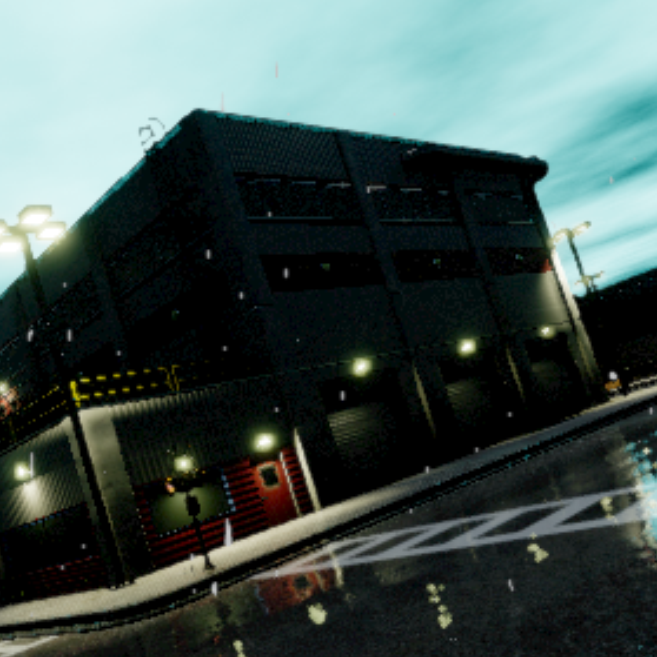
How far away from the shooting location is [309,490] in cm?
2555

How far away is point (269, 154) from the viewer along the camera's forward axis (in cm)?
3032

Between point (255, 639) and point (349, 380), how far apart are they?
2081cm

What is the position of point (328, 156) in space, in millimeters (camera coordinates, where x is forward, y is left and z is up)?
(33174, 239, 7124)

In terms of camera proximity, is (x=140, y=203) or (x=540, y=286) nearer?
(x=140, y=203)

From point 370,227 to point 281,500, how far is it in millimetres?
13547

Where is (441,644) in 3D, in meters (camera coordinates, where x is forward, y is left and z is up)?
(6.84, -1.01, -2.90)

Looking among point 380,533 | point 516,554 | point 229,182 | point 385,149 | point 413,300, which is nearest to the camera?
point 516,554

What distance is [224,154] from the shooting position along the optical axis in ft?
92.1

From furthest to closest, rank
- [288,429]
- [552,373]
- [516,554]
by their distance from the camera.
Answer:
[552,373]
[288,429]
[516,554]

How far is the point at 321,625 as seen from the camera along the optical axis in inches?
352

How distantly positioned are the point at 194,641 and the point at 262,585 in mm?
3667

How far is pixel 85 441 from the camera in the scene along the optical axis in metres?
18.9

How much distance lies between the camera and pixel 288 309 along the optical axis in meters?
28.0

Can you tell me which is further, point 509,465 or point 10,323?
point 10,323

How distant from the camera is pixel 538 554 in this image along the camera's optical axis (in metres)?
9.66

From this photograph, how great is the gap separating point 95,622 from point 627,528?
33.5 feet

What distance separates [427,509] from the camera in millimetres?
18448

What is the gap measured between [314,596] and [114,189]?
79.7 feet

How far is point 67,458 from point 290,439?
7923 millimetres

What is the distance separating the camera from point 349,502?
24.8 metres

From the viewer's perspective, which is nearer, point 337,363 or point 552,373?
point 337,363

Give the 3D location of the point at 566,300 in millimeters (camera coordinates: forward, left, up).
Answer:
(44856, -12909, 1333)
